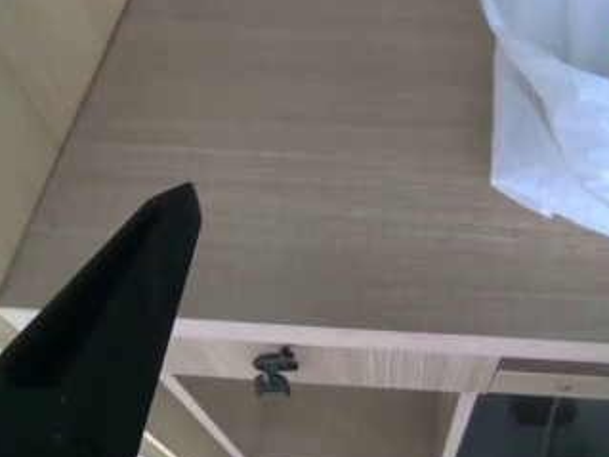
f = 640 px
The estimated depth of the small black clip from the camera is 0.428 metres.
